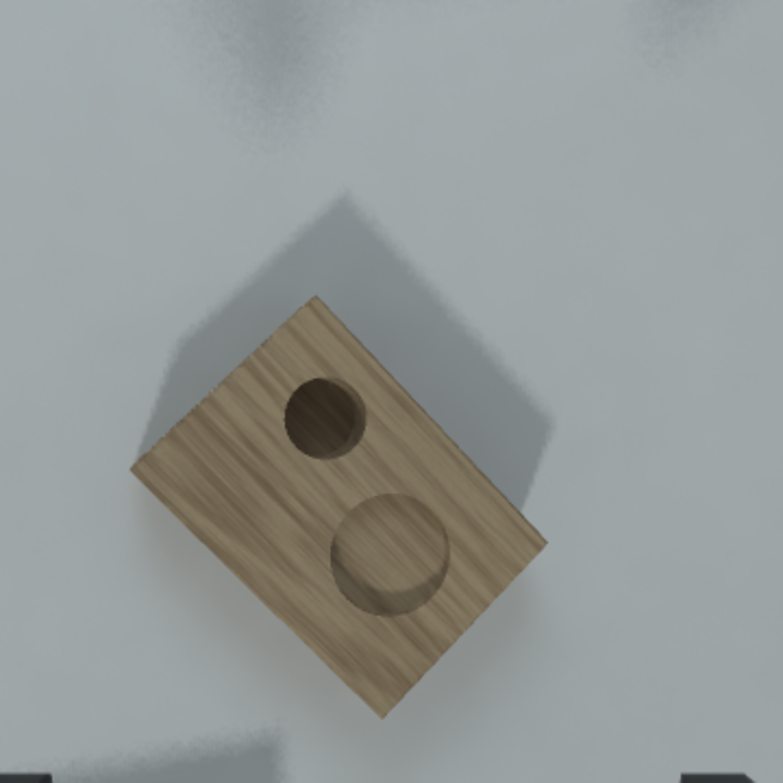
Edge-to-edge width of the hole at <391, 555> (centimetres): 2 cm
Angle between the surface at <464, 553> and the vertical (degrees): 90°
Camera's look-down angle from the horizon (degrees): 78°
